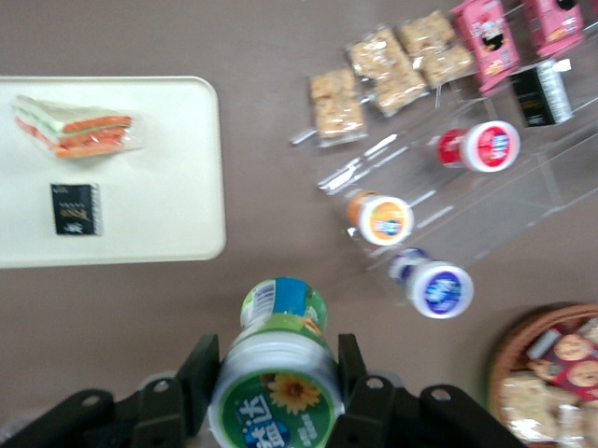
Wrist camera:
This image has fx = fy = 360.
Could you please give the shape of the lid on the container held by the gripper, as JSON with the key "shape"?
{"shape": "round"}
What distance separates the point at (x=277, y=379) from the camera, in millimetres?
About 137 millimeters.
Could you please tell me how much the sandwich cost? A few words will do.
Can't tell from the photo
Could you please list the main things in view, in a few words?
Tray, sandwich, small dark packets, lidded containers, snack packs, clear rack, basket, gripper
